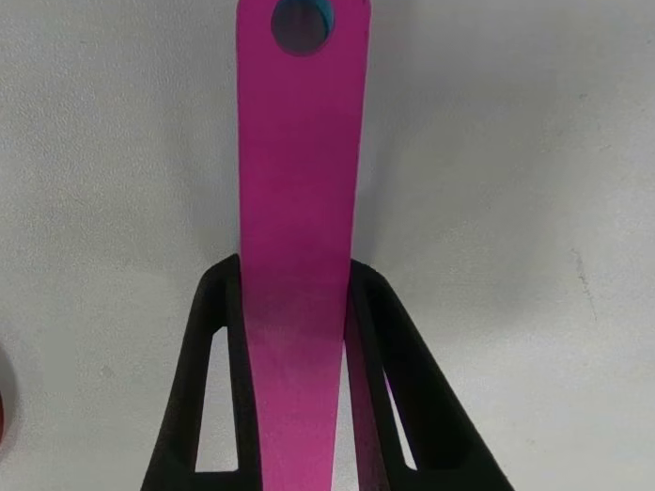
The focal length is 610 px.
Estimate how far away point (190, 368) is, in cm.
9.7
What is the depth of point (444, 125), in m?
0.109
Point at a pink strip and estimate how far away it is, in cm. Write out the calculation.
Pixel: (300, 253)
Endpoints: (241, 261), (350, 261)
Size in pixels = 350 - 241 = 109 px
Physical size ≈ 1.9 cm
Distance from the camera = focal length × physical size / size in pixels = 610 × 1.9 / 109 = 10.6 cm
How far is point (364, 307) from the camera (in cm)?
10.3
